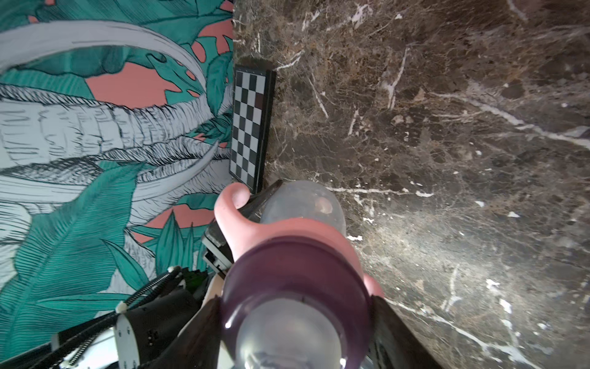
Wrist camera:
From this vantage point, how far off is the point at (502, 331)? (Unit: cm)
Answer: 24.1 centimeters
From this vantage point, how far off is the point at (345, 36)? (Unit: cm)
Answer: 32.8 centimeters
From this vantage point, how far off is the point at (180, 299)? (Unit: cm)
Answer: 22.2 centimeters
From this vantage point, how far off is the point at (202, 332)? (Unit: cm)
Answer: 7.3 centimeters
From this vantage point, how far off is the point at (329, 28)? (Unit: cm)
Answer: 34.5 centimeters
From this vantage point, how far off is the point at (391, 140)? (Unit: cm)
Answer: 30.0 centimeters
